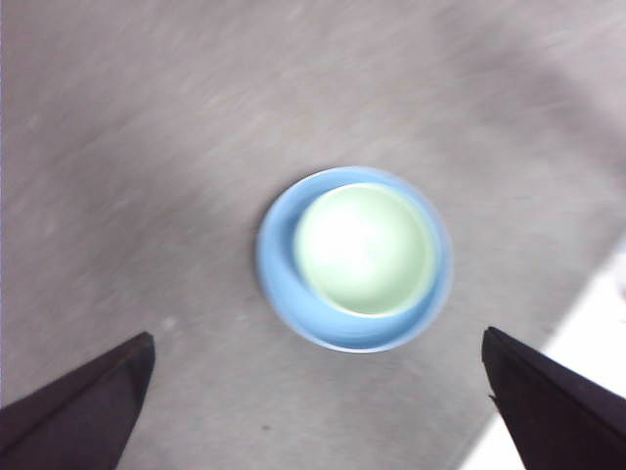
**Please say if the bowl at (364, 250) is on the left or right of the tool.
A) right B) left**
A

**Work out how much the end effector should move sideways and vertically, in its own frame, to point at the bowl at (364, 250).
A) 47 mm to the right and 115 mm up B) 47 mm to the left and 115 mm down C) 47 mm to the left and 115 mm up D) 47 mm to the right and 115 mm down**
D

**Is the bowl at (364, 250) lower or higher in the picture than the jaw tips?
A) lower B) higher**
B

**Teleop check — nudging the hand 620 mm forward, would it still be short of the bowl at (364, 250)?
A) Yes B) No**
B

